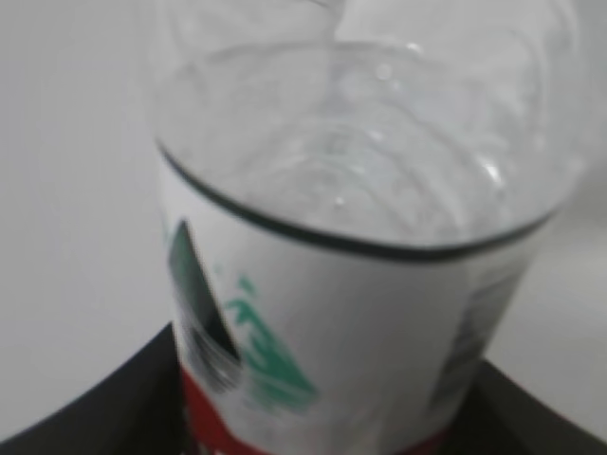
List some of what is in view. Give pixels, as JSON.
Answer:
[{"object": "bottle", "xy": [351, 245]}]

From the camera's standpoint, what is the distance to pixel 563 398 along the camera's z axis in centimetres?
17.4

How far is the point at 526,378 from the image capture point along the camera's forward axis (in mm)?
188

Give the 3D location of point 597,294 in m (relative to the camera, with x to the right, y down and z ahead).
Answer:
(0.108, 0.030, 0.173)

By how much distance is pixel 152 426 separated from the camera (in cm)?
8.4

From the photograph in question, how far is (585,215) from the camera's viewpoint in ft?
0.60

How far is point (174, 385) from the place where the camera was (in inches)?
3.70

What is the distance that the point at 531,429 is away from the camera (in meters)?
0.07

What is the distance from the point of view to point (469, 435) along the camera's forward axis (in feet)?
0.28

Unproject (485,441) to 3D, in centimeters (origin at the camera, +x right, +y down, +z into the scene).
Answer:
(3.0, 3.8, 7.7)

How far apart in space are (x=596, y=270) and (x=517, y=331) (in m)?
0.04

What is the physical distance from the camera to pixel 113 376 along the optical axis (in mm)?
85

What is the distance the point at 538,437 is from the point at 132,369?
70 millimetres
